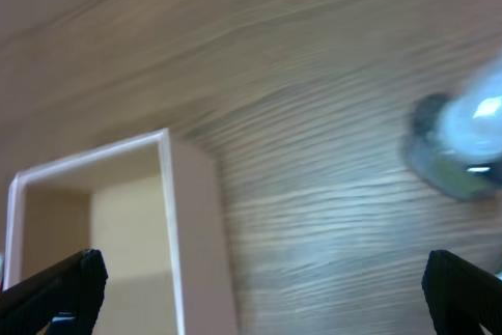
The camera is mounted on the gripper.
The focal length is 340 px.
Relative to the gripper, is the small dark bottle at (x=480, y=139) on the left?
Answer: No
How far does the arm still need to advance before the fingertips are even with the small dark bottle at (x=480, y=139)? Tell me briefly.
Answer: Approx. 21.4 centimeters.
